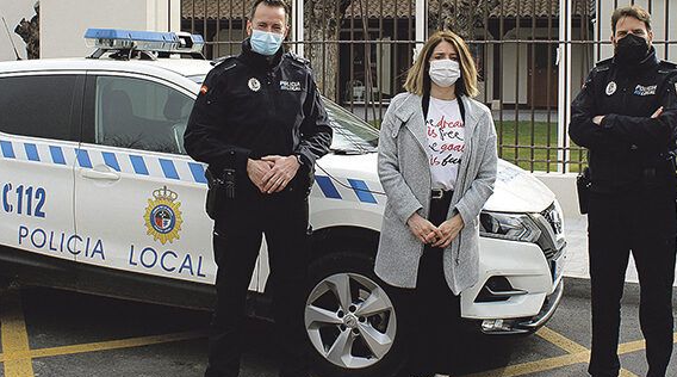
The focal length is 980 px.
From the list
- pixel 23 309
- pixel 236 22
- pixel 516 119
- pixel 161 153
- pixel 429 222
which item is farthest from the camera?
pixel 236 22

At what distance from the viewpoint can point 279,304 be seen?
4.80 m

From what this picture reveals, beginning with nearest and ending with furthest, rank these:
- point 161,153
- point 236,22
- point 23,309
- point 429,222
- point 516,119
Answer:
point 429,222 → point 161,153 → point 23,309 → point 516,119 → point 236,22

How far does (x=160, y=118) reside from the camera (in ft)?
18.1

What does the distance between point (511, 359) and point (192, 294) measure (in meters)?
1.83

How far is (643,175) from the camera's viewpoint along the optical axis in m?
4.50

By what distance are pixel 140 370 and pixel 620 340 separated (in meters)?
2.92

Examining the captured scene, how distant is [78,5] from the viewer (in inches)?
409

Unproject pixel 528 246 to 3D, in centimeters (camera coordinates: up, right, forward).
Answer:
(-29, 96, 496)

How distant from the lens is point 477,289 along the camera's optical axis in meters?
4.83

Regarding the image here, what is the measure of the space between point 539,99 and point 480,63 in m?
15.2

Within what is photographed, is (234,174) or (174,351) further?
(174,351)

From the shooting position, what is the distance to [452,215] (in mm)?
4536

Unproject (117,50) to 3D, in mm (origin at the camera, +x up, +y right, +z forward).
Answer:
(838, -1345, 6006)

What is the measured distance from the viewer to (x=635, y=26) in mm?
4552

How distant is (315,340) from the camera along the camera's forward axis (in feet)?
16.6

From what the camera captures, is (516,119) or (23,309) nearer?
(23,309)

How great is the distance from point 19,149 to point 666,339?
3746mm

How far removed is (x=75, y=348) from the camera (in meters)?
5.74

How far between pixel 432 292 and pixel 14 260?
8.65ft

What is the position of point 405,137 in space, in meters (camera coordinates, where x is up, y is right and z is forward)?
(0.24, 0.32, 4.60)

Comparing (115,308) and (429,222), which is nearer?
(429,222)

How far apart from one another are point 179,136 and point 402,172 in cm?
144
